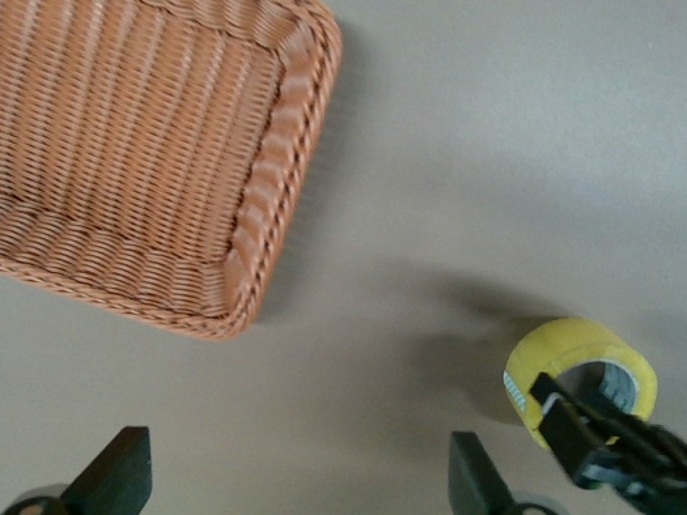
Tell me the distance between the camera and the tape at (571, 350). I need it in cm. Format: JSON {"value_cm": 40.6}
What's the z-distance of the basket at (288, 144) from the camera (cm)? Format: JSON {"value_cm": 33.6}
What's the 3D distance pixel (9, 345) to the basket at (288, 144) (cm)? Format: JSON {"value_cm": 31.8}
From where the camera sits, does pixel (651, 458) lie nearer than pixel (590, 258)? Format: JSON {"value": true}
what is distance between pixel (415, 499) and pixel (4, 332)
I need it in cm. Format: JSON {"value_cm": 41.7}
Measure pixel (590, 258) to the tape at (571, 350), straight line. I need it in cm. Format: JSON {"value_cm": 8.5}
